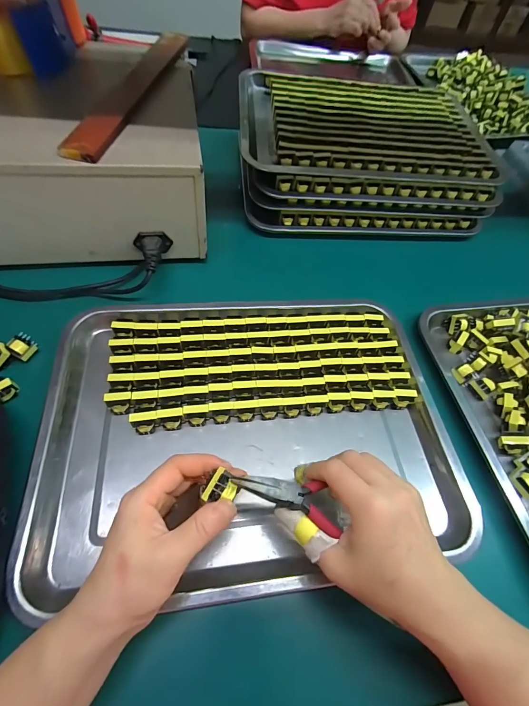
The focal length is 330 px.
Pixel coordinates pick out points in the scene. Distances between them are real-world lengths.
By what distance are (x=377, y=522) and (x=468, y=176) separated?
50.5 centimetres

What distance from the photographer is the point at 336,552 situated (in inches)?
8.58

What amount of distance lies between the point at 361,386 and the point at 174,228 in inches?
11.41

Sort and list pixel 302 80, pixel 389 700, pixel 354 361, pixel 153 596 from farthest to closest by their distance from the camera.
pixel 302 80
pixel 354 361
pixel 389 700
pixel 153 596

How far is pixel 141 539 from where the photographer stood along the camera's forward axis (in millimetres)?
204

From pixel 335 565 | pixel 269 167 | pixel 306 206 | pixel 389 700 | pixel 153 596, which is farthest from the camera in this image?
pixel 306 206

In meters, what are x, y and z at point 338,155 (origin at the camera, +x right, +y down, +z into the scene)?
(0.102, -0.274, 0.456)

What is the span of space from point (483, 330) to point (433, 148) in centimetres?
28.2

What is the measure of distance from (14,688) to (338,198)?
1.851 feet

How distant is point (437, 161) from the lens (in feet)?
1.534

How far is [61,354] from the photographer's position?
0.343 m

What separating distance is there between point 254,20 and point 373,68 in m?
0.327

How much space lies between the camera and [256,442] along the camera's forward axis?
33.9cm

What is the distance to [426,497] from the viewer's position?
0.321 metres

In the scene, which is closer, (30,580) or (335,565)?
(335,565)

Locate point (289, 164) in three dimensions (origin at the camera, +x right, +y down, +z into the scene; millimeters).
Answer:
(34, -259, 452)

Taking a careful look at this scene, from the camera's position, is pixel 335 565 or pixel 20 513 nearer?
pixel 335 565

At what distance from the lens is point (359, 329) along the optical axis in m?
0.397

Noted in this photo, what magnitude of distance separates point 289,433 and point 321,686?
0.197 metres

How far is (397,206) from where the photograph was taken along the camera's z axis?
510 millimetres

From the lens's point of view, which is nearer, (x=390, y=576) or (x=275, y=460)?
(x=390, y=576)

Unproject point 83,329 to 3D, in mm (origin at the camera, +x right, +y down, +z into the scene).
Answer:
(-201, -26, 364)

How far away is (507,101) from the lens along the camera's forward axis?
713 millimetres
